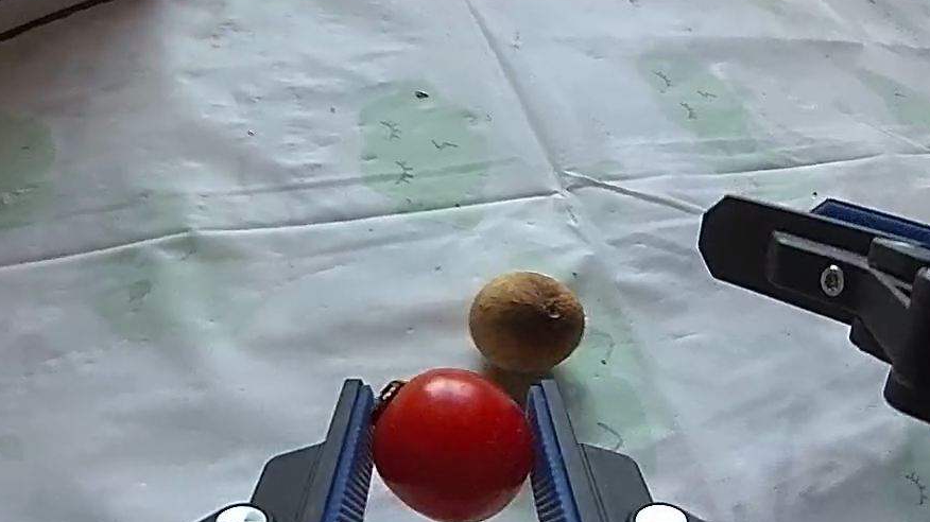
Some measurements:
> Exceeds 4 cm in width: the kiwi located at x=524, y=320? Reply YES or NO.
NO
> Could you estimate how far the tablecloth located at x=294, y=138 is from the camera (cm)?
21.7 cm
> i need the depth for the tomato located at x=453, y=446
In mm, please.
105 mm
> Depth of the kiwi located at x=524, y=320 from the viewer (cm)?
15.1 cm
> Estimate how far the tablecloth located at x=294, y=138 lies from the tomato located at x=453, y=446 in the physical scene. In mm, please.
142 mm
